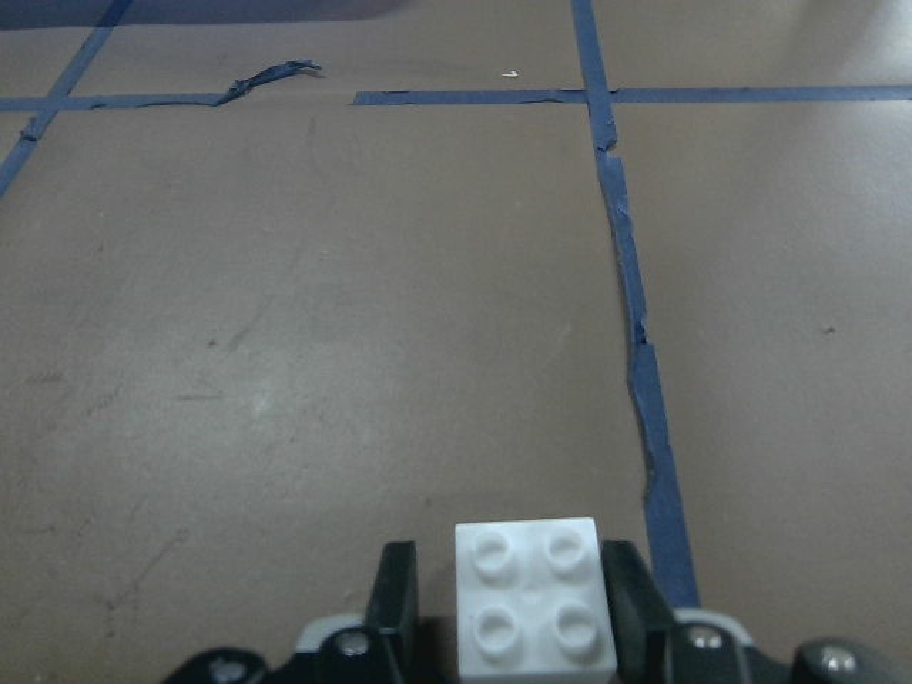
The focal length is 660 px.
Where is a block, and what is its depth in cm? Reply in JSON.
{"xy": [533, 619], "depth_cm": 13.6}
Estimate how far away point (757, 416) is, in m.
0.188
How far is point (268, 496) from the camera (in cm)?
17.9
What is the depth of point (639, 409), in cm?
19.0
